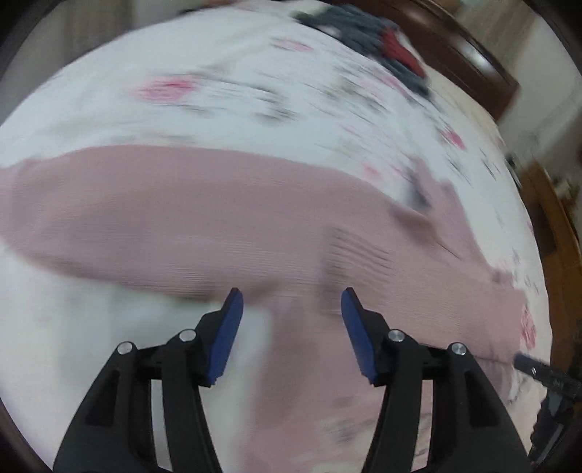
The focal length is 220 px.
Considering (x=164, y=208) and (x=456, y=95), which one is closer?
(x=164, y=208)

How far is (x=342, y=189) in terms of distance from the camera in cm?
24.3

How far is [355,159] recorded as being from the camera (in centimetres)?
28.0

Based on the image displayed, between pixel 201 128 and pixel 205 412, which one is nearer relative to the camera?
pixel 205 412

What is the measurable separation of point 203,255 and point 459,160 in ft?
2.05

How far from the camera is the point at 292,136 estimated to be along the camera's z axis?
0.26m

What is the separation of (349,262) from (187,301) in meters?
0.14

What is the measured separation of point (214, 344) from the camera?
0.246ft

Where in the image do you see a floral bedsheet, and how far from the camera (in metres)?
(218, 95), 0.261 metres

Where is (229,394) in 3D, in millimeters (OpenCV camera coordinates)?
(-43, 106, 122)

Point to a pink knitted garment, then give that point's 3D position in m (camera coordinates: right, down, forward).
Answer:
(188, 218), at (-0.084, -0.017, 0.168)

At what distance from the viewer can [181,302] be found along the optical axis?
0.460 feet

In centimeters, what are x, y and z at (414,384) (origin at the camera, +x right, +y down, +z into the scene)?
(3.8, 4.5, 5.1)

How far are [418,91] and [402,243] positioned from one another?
2.264 feet

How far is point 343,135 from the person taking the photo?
29.9 centimetres

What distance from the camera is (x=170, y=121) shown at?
206mm

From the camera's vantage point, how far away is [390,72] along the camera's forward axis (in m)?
0.57

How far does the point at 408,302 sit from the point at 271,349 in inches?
6.02

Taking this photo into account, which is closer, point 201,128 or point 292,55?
point 201,128
